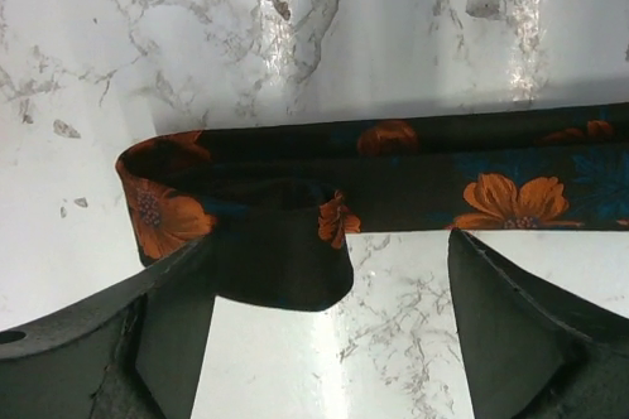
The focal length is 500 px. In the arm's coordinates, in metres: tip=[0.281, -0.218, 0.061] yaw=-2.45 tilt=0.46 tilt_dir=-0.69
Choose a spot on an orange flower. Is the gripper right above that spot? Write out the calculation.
Orange flower: at (534, 206)
Going straight down, the gripper lands at: (333, 242)
Offset right in the image: about 0.068 m
Offset up in the image: about -0.001 m
Image right, in the arm's axes = (cos(yaw), sin(yaw)) = (cos(-2.45), sin(-2.45)) = (-0.770, -0.638)
Image up, in the arm's axes = (-sin(yaw), cos(yaw)) = (0.638, -0.770)
Move = offset right * image right + offset up * image up = 0.068 * (-0.770, -0.638) + (-0.001) * (0.638, -0.770) = (-0.053, -0.043) m
Target = tip + move = (0.281, -0.218) + (-0.053, -0.043) = (0.228, -0.261) m
Length of the move = sqrt((-0.053)^2 + (-0.043)^2) = 0.068 m
Lined up (within 0.02 m)? 0.068 >= 0.02, so no
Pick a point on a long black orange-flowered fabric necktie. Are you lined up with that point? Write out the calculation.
Long black orange-flowered fabric necktie: at (275, 194)
Going straight down, the gripper lands at: (333, 242)
Offset right in the image: about -0.022 m
Offset up in the image: about 0.005 m
Image right, in the arm's axes = (cos(yaw), sin(yaw)) = (cos(-2.45), sin(-2.45)) = (-0.770, -0.638)
Image up, in the arm's axes = (-sin(yaw), cos(yaw)) = (0.638, -0.770)
Move = offset right * image right + offset up * image up = -0.022 * (-0.770, -0.638) + 0.005 * (0.638, -0.770) = (0.020, 0.010) m
Target = tip + move = (0.281, -0.218) + (0.020, 0.010) = (0.301, -0.208) m
Length of the move = sqrt(0.020^2 + 0.010^2) = 0.022 m
Lined up (within 0.02 m)? 0.022 >= 0.02, so no
